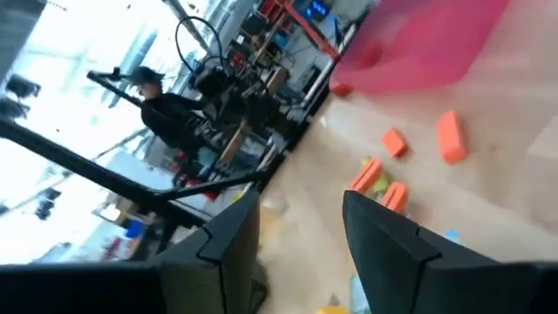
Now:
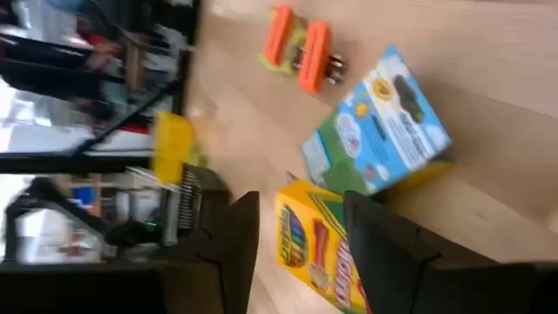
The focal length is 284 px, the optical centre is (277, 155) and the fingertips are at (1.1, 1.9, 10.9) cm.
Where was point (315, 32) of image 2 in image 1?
[394, 190]
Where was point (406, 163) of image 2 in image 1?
out of view
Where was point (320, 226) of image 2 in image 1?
out of view
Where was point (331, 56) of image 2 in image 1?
[403, 212]
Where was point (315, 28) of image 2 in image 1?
[395, 187]
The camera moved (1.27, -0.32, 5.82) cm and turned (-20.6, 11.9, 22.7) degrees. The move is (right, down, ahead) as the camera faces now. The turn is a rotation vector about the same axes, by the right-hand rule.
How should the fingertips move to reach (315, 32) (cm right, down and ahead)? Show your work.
In image 1: (394, 190)
Lens distortion: small
Without the rotation = (394, 190) rotated by (20.6, -11.9, -22.7) degrees = (318, 53)
Parallax in y = 53 − 32 = 21 px
Pixels from centre = 53 − 155 = -102 px
Depth = (focal length × move down − pixels from centre × move ahead) ÷ parallax = (284 × (-0.32) − (-102) × 5.82) ÷ 21 = (-90.88 − (-593.64)) ÷ 21 = 502.76 ÷ 21 = 23.9 cm
Right of the camera = (x − centre x) × depth ÷ focal length = (315 − 277) × 23.9 ÷ 284 = 3.2 cm
Down from the camera = (y − centre y) × depth ÷ focal length = (32 − 155) × 23.9 ÷ 284 = -10.4 cm
From the fingertips = (right, down, depth) − fingertips = (3.2, -10.4, 23.9) − (1.1, 1.9, 10.9) = (2.1, -12.3, 13.0) cm
Between the fingers? no
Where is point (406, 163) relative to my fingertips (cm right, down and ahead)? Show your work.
In image 1: out of view, so can't triangulate
Estimated depth ≈ 15.7 cm
Right of the camera = (x − centre x) × depth ÷ focal length = (406 − 277) × 15.7 ÷ 284 = 7.1 cm
Down from the camera = (y − centre y) × depth ÷ focal length = (163 − 155) × 15.7 ÷ 284 = 0.4 cm
From the fingertips = (right, down, depth) − fingertips = (7.1, 0.4, 15.7) − (1.1, 1.9, 10.9) = (6.0, -1.5, 4.8) cm
Between the fingers? no
